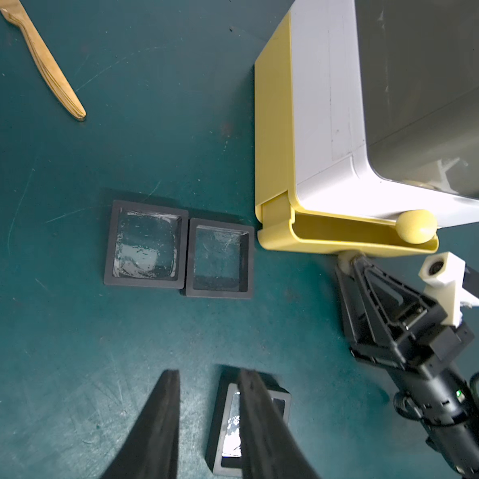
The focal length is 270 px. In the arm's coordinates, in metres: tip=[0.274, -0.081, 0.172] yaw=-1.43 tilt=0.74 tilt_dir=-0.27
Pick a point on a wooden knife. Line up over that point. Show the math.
Wooden knife: at (41, 63)
Going straight down, the gripper lands at: (150, 331)
Error right in the picture ≈ -0.107 m
Error up in the picture ≈ 0.221 m
Picture right, in the arm's axes = (cos(yaw), sin(yaw)) = (cos(-1.43), sin(-1.43)) = (0.140, -0.990)
Picture up, in the arm's axes = (-sin(yaw), cos(yaw)) = (0.990, 0.140)
Move = error right × picture right + error up × picture up = -0.107 × (0.140, -0.990) + 0.221 × (0.990, 0.140) = (0.204, 0.137) m
New position = tip + move = (0.274, -0.081) + (0.204, 0.137) = (0.478, 0.056) m
Length of the move = √(0.204² + 0.137²) = 0.246 m
Lined up already (within 0.02 m)? 0.246 ≥ 0.02, so no
